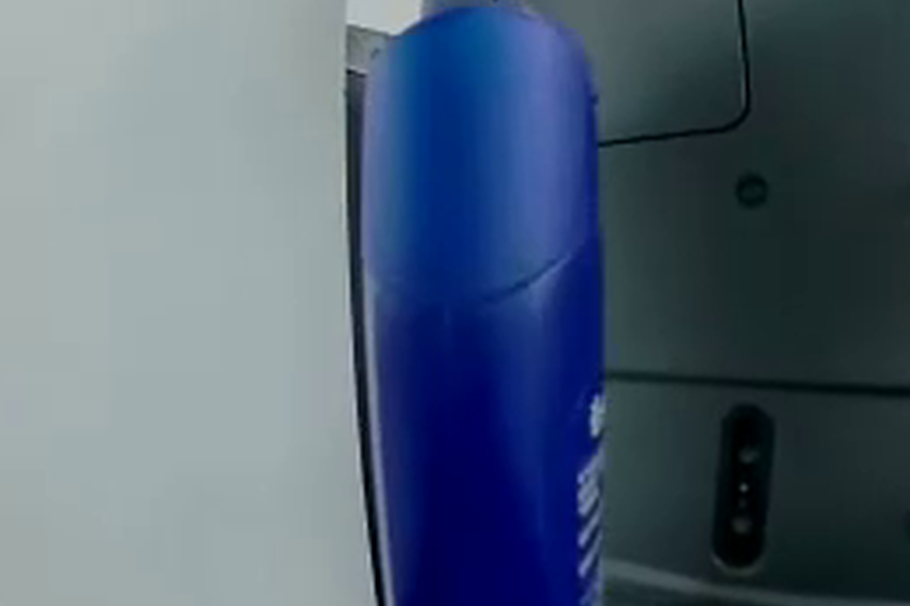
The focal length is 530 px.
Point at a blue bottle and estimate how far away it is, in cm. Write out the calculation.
Position in the image: (484, 492)
Edges: (380, 491), (597, 486)
Span in the image = sqrt((597 - 380)^2 + (491 - 486)^2) = 217 px
Physical span ≈ 2.8 cm
Distance from the camera = focal length * physical span / span in the image = 530 * 2.8 / 217 = 6.8 cm
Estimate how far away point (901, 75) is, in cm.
20.6
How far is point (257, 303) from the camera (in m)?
0.306
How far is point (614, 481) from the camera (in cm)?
30.5
